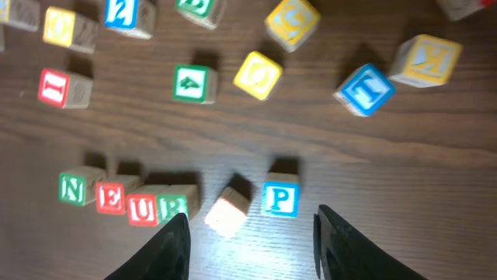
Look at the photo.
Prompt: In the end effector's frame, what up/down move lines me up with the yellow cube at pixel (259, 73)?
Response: 3.4 centimeters up

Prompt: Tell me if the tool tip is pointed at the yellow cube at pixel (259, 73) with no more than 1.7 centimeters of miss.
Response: no

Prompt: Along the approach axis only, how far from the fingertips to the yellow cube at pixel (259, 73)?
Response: 13.7 centimeters

